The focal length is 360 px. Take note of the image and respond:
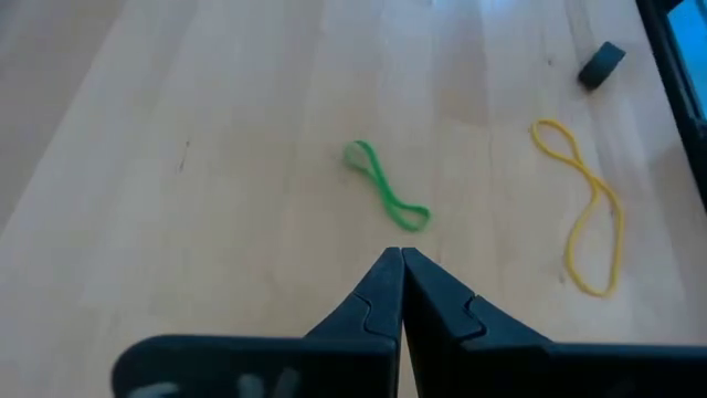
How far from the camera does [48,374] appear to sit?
0.537 feet

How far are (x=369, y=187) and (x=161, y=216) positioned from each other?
0.409ft

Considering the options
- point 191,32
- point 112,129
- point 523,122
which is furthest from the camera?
point 523,122

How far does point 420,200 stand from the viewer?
0.238 meters

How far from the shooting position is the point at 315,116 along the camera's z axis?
0.816 feet

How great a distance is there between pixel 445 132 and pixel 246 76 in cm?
14.9

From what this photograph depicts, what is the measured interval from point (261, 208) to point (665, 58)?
41.7 cm

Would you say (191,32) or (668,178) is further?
(668,178)

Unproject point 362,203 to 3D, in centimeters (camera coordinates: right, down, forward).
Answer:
(0.4, 0.1, 22.9)

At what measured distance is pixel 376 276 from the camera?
0.083 meters

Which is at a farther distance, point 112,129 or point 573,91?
point 573,91

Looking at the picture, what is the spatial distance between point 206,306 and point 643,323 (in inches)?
10.81

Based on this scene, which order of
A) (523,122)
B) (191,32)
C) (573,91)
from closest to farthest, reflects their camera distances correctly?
1. (191,32)
2. (523,122)
3. (573,91)

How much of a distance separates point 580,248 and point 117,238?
29.2cm

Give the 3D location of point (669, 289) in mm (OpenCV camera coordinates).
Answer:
(221, 61, 249)

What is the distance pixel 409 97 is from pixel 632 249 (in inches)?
7.75

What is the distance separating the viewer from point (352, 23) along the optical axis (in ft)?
0.959

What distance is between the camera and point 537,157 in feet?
0.897

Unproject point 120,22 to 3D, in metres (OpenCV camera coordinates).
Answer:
(-0.166, -0.127, 0.249)

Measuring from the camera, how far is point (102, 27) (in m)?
0.244

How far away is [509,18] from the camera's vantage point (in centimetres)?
33.5

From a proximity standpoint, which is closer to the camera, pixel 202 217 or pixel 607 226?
pixel 202 217

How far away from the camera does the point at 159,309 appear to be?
183 mm
